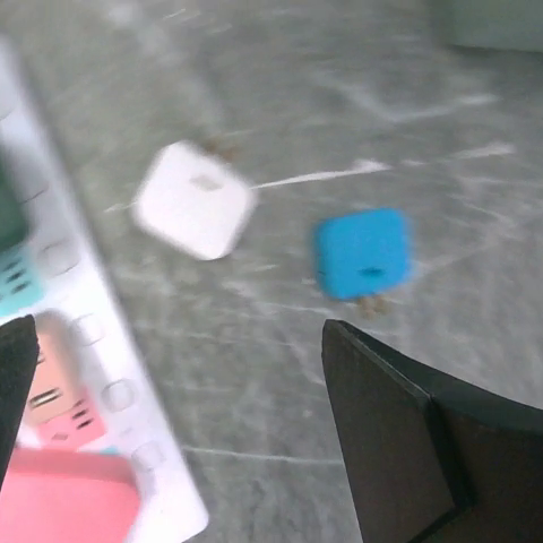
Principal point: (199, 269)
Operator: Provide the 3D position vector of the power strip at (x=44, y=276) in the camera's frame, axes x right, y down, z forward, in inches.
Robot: -3.2, 0.2, 10.3
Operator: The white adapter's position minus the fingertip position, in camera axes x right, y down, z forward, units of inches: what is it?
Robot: 0.1, -2.3, 5.7
